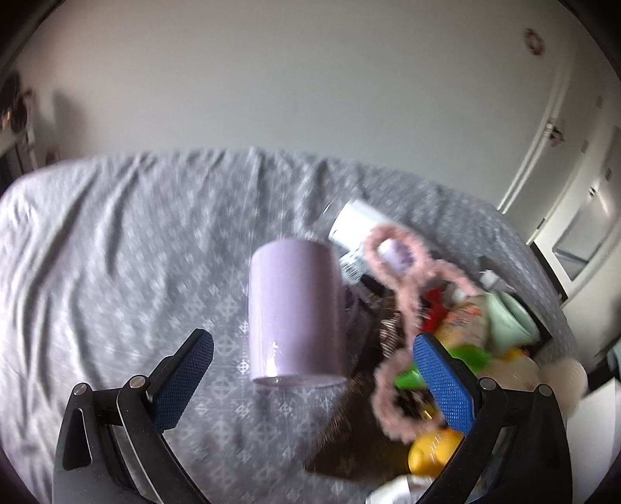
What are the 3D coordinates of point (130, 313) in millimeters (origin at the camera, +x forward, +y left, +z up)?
(199, 193, -55)

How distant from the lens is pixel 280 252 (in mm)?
184

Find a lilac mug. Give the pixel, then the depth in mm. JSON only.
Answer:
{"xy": [296, 310], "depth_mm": 164}

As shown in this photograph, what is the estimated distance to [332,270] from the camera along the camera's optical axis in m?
0.190

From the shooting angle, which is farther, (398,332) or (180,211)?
(180,211)

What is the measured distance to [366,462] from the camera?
13.4 cm

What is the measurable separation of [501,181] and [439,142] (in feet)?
1.965

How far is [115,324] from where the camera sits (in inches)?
7.30

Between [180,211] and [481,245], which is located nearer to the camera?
[180,211]

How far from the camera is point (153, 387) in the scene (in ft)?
0.204

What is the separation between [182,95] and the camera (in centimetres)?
65.3

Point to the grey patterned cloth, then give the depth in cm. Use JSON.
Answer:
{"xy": [136, 252], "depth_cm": 24.8}

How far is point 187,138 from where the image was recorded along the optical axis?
80.5cm

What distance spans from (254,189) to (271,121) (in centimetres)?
66.2

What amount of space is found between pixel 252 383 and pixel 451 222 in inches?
16.15

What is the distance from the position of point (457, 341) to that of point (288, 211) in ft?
0.869

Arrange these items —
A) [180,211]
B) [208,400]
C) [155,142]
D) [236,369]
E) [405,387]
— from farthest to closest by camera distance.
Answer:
1. [155,142]
2. [180,211]
3. [236,369]
4. [208,400]
5. [405,387]

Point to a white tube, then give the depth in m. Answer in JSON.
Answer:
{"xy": [357, 223], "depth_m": 0.256}

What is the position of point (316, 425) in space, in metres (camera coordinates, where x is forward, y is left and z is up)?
(0.168, -0.005, -0.137)

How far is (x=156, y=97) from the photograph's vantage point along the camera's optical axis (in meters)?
0.625
